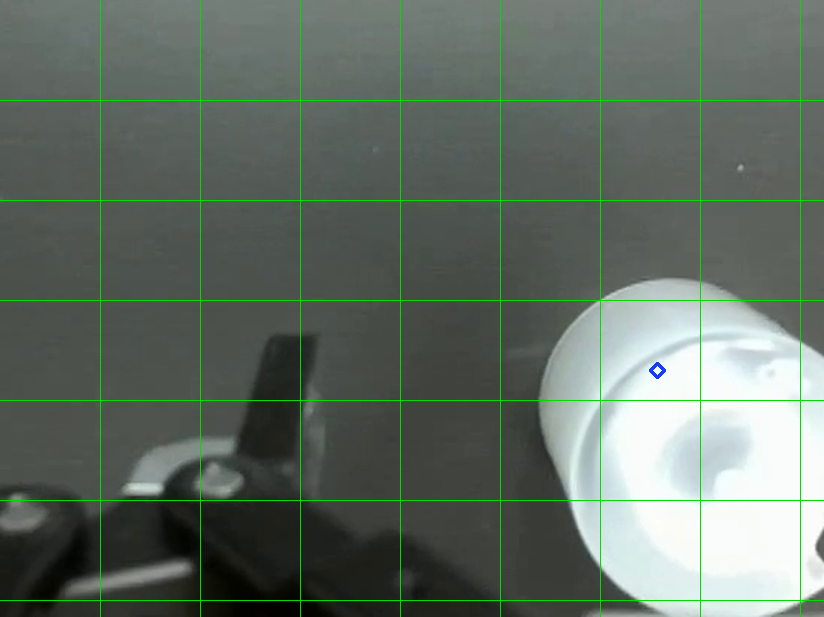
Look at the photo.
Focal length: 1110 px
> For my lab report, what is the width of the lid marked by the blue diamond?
approx. 2.7 inches
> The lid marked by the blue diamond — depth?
approx. 8.3 inches
